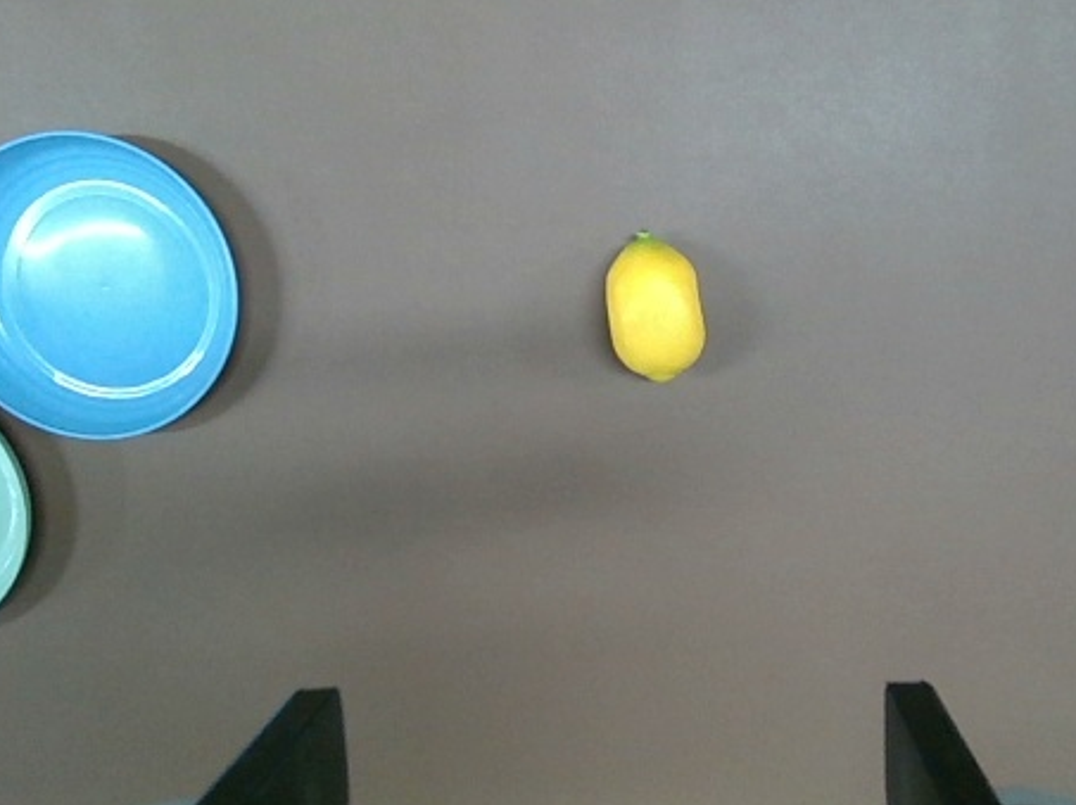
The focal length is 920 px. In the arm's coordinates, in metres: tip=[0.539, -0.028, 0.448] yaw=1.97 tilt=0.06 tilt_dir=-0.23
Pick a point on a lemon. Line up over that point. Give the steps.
Lemon: pixel (654, 309)
Spot straight below the gripper: (678, 351)
Offset right in the picture ≈ -0.014 m
Offset up in the picture ≈ 0.026 m
Picture right, in the arm's axes = (cos(yaw), sin(yaw)) = (cos(1.97), sin(1.97)) = (-0.389, 0.921)
Picture up, in the arm's axes = (-sin(yaw), cos(yaw)) = (-0.921, -0.389)
Move = offset right × picture right + offset up × picture up = -0.014 × (-0.389, 0.921) + 0.026 × (-0.921, -0.389) = (-0.018, -0.023) m
Target = tip + move = (0.539, -0.028) + (-0.018, -0.023) = (0.521, -0.051) m
Length of the move = √((-0.018)² + (-0.023)²) = 0.029 m
Lined up before moving (within 0.02 m)? 0.029 ≥ 0.02, so no
